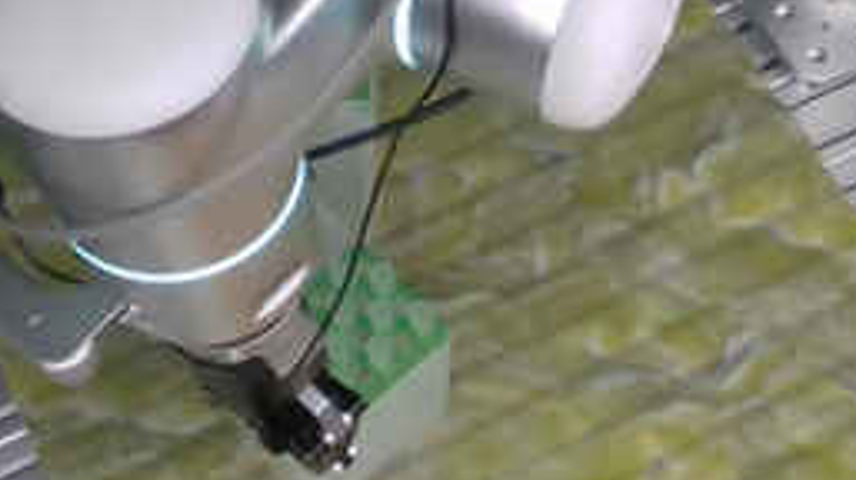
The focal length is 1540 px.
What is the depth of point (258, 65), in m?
0.50
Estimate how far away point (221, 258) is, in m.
0.58
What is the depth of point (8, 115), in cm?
48.7
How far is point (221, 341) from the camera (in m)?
0.64
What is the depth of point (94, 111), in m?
0.47
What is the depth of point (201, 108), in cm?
49.1
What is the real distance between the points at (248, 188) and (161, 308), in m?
0.09
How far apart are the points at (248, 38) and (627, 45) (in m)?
0.13
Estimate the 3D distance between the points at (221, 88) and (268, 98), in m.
0.03
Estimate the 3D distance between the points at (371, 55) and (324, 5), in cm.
4.5
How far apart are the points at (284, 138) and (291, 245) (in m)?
0.07
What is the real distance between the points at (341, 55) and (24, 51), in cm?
12.7
